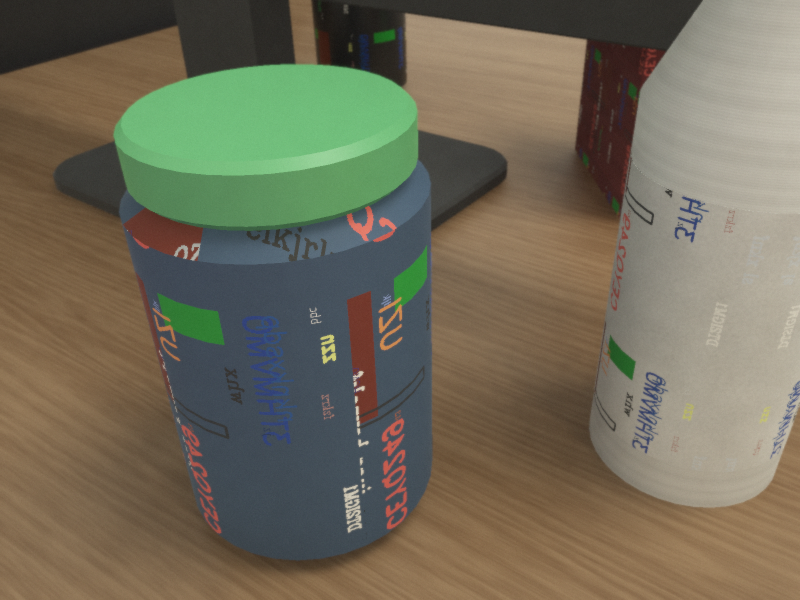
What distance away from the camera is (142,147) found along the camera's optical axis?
0.488ft

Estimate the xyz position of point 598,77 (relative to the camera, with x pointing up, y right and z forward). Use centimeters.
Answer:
(11.7, 10.5, 39.0)

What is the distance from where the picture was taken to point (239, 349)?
0.527ft

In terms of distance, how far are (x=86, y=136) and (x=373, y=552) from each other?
38.6 cm

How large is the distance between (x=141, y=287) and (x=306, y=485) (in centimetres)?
6.3

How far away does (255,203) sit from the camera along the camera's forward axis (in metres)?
0.144

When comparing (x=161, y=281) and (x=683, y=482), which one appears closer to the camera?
(x=161, y=281)

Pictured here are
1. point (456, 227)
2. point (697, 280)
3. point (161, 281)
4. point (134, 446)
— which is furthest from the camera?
point (456, 227)

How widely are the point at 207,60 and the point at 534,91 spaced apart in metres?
0.260

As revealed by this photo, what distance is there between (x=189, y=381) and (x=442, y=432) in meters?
0.101

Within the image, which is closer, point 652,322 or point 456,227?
point 652,322

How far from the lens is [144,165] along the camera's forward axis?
0.484 ft

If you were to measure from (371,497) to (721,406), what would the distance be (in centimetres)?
9.6

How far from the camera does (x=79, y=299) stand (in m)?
0.322

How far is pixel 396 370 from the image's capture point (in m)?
0.179

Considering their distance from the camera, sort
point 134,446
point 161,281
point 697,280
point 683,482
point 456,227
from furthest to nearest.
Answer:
1. point 456,227
2. point 134,446
3. point 683,482
4. point 697,280
5. point 161,281

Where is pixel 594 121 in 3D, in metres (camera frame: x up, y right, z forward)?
(0.097, 0.106, 0.401)

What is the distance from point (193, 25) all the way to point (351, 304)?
0.259 metres

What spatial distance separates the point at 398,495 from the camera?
7.98 inches

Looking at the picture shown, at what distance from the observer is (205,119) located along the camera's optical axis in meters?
0.161

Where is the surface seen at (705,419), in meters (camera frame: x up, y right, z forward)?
(-0.032, 0.083, 0.200)

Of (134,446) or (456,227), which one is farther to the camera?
(456,227)

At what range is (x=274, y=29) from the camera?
1.142ft
